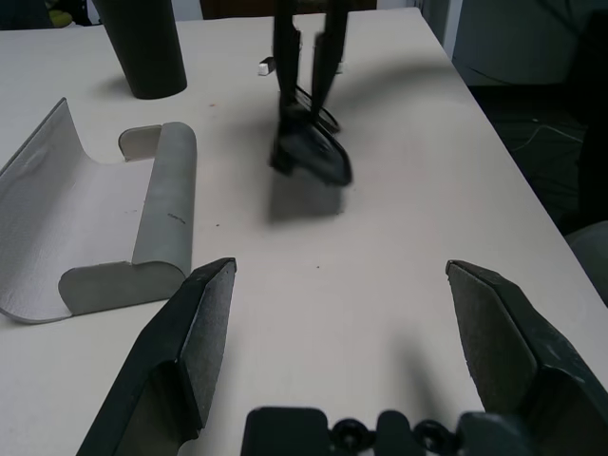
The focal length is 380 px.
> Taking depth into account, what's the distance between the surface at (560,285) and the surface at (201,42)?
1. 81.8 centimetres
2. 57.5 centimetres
2
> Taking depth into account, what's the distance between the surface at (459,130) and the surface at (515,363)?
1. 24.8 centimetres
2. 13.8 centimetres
1
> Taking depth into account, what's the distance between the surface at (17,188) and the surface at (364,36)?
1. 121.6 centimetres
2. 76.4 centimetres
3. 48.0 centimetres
3
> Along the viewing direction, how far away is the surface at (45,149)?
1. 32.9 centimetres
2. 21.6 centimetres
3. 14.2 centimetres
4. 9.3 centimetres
2
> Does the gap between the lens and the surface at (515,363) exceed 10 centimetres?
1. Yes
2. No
2
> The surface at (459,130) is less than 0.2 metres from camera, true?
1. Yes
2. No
2
